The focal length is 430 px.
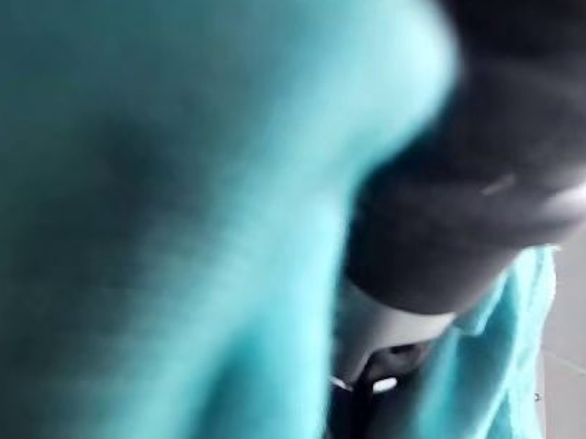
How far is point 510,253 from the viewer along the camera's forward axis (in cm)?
6.4

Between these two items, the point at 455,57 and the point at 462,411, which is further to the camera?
the point at 462,411

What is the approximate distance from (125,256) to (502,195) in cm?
4.8

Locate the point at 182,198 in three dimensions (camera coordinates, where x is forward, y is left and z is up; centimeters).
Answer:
(4.8, 1.2, 0.2)

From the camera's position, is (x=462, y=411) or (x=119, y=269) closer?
(x=119, y=269)

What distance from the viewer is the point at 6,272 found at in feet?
0.15

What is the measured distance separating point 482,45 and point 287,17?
2.3 centimetres

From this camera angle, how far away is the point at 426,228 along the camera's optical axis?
6.1 centimetres

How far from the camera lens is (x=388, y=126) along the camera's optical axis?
0.05m

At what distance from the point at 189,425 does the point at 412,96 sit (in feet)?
0.15

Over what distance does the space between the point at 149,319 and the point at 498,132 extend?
0.05m

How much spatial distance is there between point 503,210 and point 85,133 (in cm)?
5.3

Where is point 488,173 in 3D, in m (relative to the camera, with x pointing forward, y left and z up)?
(0.057, -0.025, 0.006)

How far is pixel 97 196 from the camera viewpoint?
0.156ft

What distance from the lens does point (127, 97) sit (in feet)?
0.16

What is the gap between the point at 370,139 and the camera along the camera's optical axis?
5.4cm

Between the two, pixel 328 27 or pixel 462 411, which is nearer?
pixel 328 27

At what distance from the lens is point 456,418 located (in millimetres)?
78

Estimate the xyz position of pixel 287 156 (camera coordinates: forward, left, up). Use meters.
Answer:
(0.049, 0.001, 0.007)

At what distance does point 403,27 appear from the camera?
0.161 feet
